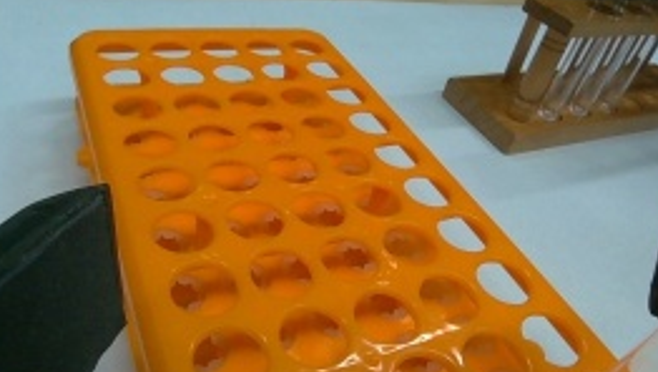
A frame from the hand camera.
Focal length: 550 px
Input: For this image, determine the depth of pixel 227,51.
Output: About 275 millimetres from the camera.
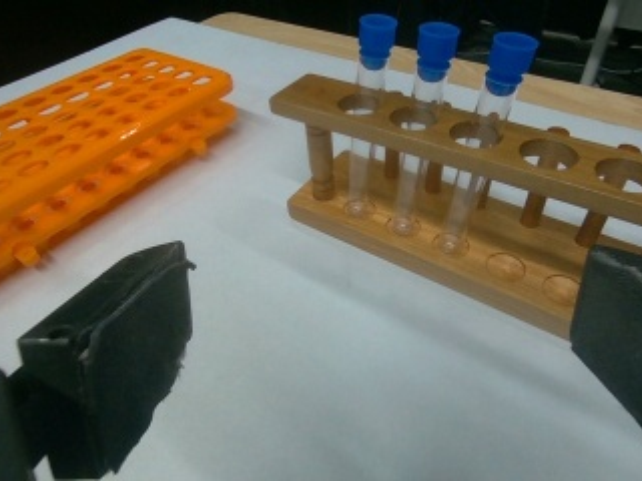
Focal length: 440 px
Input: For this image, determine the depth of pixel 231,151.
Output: About 351 millimetres from the camera.
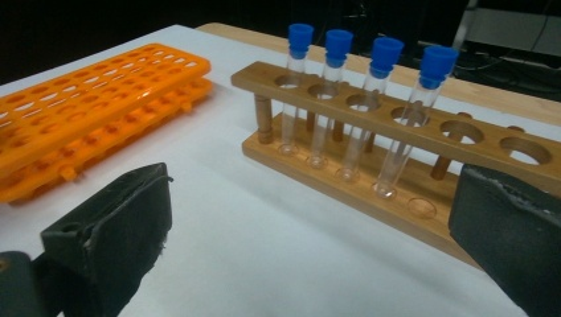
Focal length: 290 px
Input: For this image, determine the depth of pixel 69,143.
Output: About 273 millimetres from the camera.
